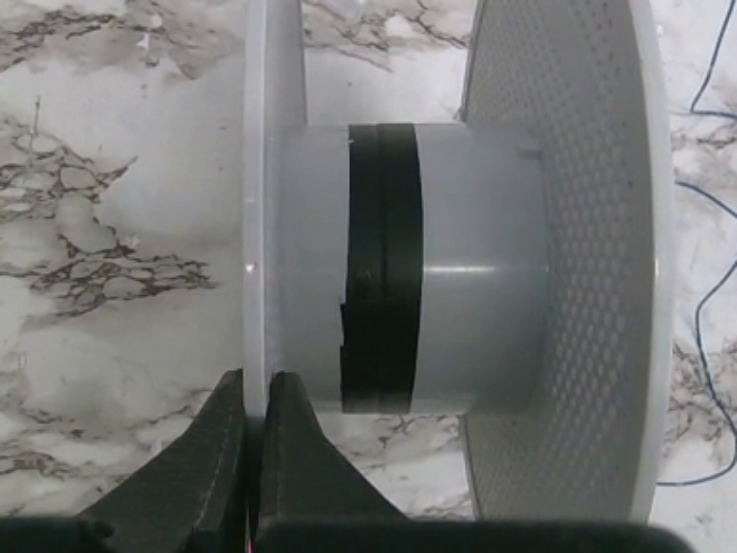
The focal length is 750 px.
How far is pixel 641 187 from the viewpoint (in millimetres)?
128

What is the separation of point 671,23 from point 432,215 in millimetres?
303

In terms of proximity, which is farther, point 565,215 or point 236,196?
point 236,196

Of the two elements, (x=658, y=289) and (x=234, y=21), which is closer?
(x=658, y=289)

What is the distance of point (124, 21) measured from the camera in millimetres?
272

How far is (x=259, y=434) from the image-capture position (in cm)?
11.5

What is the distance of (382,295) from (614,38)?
6.9 cm

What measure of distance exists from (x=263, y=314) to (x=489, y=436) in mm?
100

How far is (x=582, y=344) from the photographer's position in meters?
0.148

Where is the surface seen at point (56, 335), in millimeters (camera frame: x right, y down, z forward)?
(-116, 22, 267)

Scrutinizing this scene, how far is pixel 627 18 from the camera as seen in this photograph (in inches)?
5.22

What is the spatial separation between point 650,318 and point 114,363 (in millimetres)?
212

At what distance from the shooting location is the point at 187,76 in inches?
11.23

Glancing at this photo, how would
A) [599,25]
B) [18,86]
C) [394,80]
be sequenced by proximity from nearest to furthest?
1. [599,25]
2. [18,86]
3. [394,80]

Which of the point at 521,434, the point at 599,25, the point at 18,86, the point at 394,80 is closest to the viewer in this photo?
the point at 599,25

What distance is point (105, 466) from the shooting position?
278mm

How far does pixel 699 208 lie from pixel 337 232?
1.059 feet

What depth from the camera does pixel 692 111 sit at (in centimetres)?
42.0

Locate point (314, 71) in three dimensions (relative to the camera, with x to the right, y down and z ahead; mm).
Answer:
(-23, -85, 310)

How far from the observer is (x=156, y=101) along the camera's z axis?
28.0cm

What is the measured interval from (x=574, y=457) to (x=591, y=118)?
0.066 meters

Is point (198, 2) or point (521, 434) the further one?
point (198, 2)

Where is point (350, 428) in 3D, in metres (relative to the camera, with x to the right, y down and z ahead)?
(-0.008, 0.067, 0.329)
